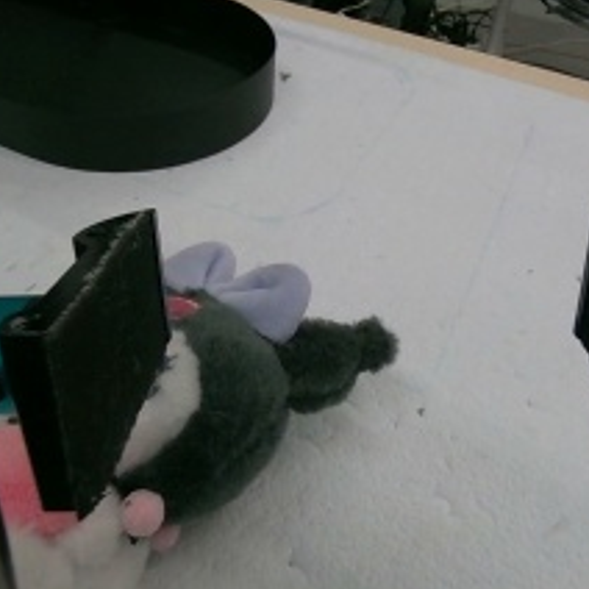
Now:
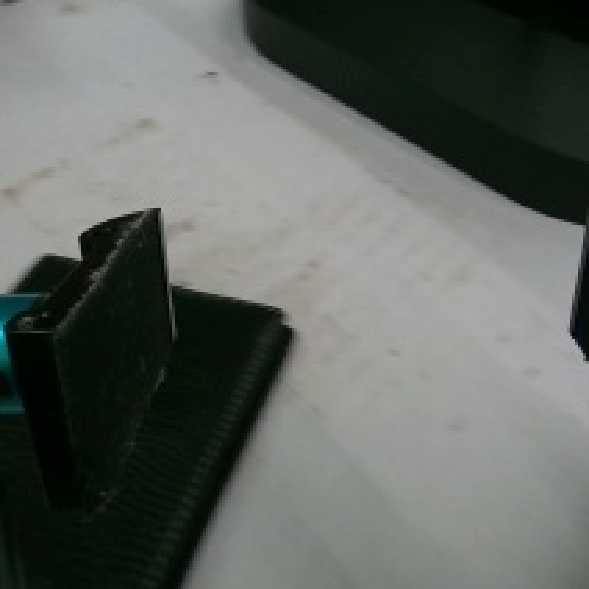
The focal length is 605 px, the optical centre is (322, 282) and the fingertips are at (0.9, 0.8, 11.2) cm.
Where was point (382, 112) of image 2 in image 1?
out of view
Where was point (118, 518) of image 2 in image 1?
out of view
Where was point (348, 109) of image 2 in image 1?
out of view
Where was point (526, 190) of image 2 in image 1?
[59, 152]
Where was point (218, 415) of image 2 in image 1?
out of view
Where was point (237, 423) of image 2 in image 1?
out of view
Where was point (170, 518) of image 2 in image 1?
out of view
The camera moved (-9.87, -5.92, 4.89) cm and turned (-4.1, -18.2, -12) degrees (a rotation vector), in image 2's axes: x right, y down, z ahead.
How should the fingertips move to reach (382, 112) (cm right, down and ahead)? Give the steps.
Same point in image 1: out of view, so can't triangulate
Estimated depth ≈ 27.8 cm
Right of the camera = (x - centre x) × depth / focal length = (382 - 322) × 27.8 / 605 = 2.8 cm
Down from the camera = (y - centre y) × depth / focal length = (112 - 282) × 27.8 / 605 = -7.8 cm
From the fingertips = (right, down, depth) - fingertips = (2.8, -7.8, 27.8) - (0.9, 0.8, 11.2) = (1.9, -8.6, 16.6) cm
If I closed now, would that point be between the fingertips? no
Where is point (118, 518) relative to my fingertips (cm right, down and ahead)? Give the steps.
Same point in image 1: out of view, so can't triangulate
Estimated depth ≈ 15.7 cm
Right of the camera = (x - centre x) × depth / focal length = (118 - 322) × 15.7 / 605 = -5.3 cm
Down from the camera = (y - centre y) × depth / focal length = (518 - 282) × 15.7 / 605 = 6.1 cm
From the fingertips = (right, down, depth) - fingertips = (-5.3, 6.1, 15.7) - (0.9, 0.8, 11.2) = (-6.2, 5.3, 4.5) cm
If I closed now, would that point be between the fingertips? no
